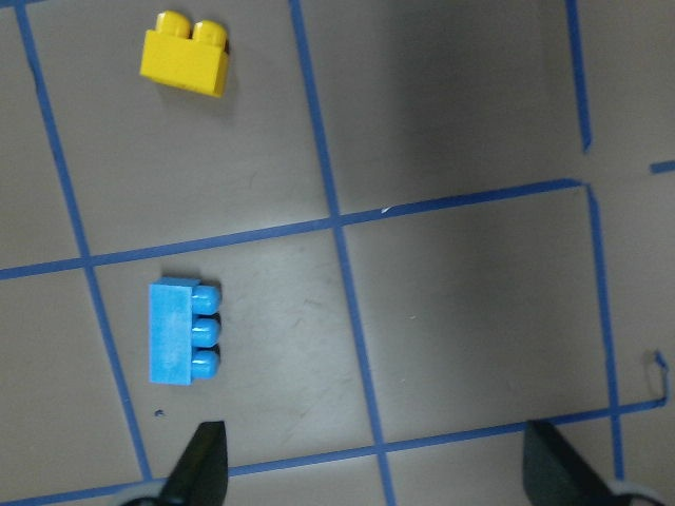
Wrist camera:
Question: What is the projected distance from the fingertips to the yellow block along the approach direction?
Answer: 26.7 cm

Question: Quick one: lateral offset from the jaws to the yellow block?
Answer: Left: 15.0 cm

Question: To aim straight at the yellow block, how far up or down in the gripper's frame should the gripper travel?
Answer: Up: 19.0 cm

